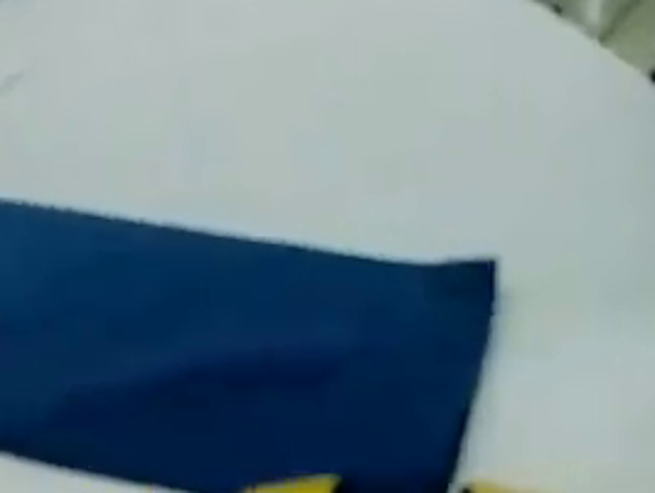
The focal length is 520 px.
Q: Is the blue sleeve at (x=161, y=346) out past 8 cm from the camera? Reply YES or NO.
A: YES
Q: Is the point at (x=493, y=440) out past 30 cm from the camera? Reply YES or NO.
A: NO
Q: Is the point at (x=594, y=311) out past 8 cm from the camera? Reply YES or NO.
A: YES
